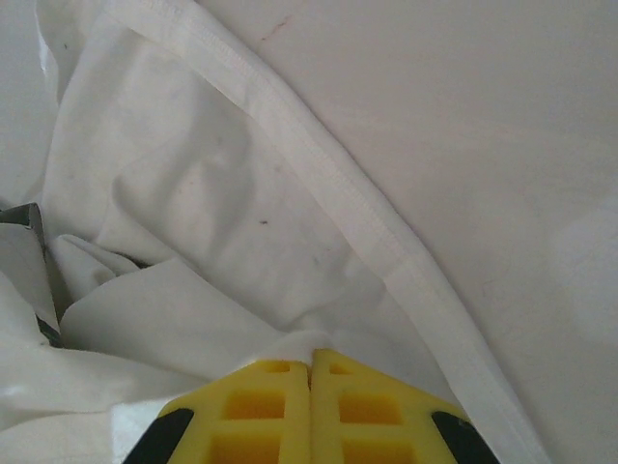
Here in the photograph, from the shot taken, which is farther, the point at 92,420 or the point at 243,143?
the point at 243,143

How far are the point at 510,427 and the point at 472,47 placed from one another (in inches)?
6.46

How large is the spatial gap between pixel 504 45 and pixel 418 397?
151 mm

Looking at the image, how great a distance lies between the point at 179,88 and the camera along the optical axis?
188mm

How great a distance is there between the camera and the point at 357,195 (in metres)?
0.17

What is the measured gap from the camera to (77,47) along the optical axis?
0.21m

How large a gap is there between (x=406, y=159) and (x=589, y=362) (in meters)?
0.11

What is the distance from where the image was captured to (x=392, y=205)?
0.17 m

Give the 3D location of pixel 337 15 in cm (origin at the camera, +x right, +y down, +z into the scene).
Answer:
(1.4, -10.1, 17.7)

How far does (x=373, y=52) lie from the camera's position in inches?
6.80

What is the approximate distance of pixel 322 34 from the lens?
0.18m

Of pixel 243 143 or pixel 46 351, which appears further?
pixel 243 143

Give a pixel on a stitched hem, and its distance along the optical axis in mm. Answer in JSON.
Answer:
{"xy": [386, 251], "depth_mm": 173}

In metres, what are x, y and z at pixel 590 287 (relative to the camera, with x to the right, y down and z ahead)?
(0.115, 0.023, 0.152)

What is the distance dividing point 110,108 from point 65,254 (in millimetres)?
77

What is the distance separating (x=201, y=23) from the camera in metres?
0.19

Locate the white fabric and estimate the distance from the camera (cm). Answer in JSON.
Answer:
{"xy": [223, 222], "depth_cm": 18.8}

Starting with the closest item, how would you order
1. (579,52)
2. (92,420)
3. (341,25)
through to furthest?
(92,420) < (579,52) < (341,25)

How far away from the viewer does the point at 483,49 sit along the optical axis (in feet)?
0.52
